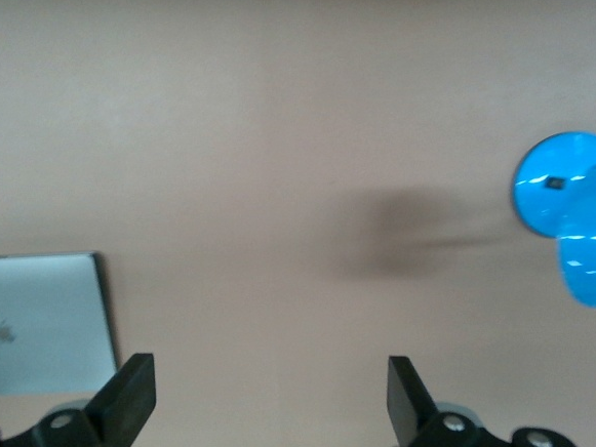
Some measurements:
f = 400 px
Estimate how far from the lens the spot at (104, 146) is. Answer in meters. 0.526
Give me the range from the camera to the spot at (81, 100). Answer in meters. 0.515
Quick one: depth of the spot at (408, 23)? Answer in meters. 0.488
